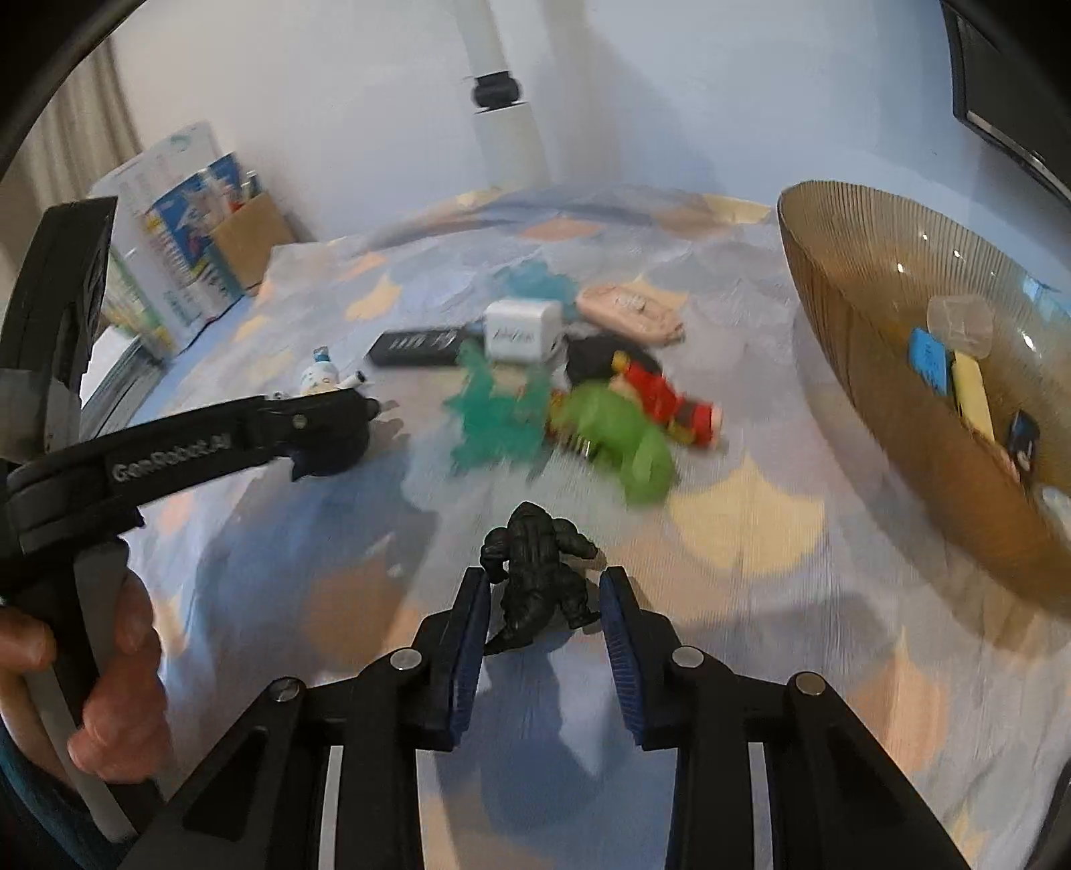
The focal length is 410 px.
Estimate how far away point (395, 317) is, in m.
0.249
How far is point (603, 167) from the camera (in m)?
0.299
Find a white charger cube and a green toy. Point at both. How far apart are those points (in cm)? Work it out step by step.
White charger cube: at (523, 332), depth ≈ 17.6 cm
Green toy: at (623, 442), depth ≈ 13.1 cm
Difference across the image ≈ 6.3 cm
Depth difference = 17.6 - 13.1 = 4.5 cm
Distance = √(difference across the image² + depth difference²) = √(6.3² + 4.5²) = 7.7 cm
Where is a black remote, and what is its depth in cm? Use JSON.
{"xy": [419, 346], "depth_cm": 20.9}
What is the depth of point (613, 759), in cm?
9.5
